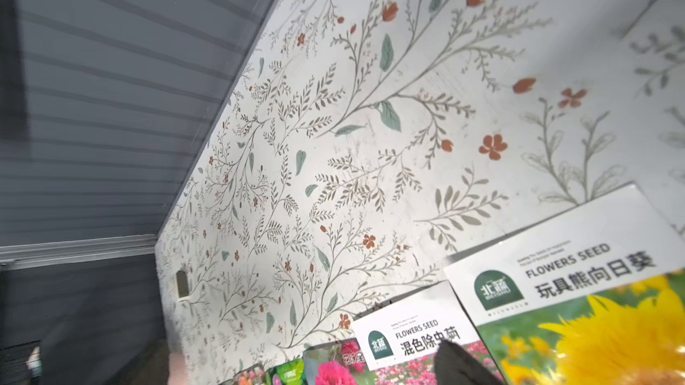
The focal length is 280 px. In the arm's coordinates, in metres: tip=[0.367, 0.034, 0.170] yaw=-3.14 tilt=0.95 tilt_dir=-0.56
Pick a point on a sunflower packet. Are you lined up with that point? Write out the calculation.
Sunflower packet: pixel (584, 298)
Going straight down, the gripper lands at: (479, 274)
Gap right in the picture ~ 0.054 m
Gap up in the picture ~ -0.002 m
Picture right, in the arm's axes = (cos(yaw), sin(yaw)) = (cos(-3.14), sin(-3.14)) = (-1.000, -0.002)
Picture up, in the arm's axes = (-sin(yaw), cos(yaw)) = (0.002, -1.000)
Move = gap right * picture right + gap up * picture up = 0.054 * (-1.000, -0.002) + (-0.002) * (0.002, -1.000) = (-0.054, 0.002) m
New position = tip + move = (0.367, 0.034) + (-0.054, 0.002) = (0.313, 0.036) m
Distance to move = sqrt((-0.054)**2 + 0.002**2) = 0.054 m
Lined up (within 0.02 m)? 0.054 >= 0.02, so no
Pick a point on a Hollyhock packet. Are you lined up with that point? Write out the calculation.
Hollyhock packet: pixel (341, 381)
Going straight down, the gripper lands at: (479, 274)
Gap right in the picture ~ -0.131 m
Gap up in the picture ~ -0.136 m
Picture right, in the arm's axes = (cos(yaw), sin(yaw)) = (cos(-3.14), sin(-3.14)) = (-1.000, -0.002)
Picture up, in the arm's axes = (-sin(yaw), cos(yaw)) = (0.002, -1.000)
Move = gap right * picture right + gap up * picture up = -0.131 * (-1.000, -0.002) + (-0.136) * (0.002, -1.000) = (0.131, 0.136) m
New position = tip + move = (0.367, 0.034) + (0.131, 0.136) = (0.498, 0.170) m
Distance to move = sqrt(0.131**2 + 0.136**2) = 0.189 m
Lined up (within 0.02 m)? 0.189 >= 0.02, so no
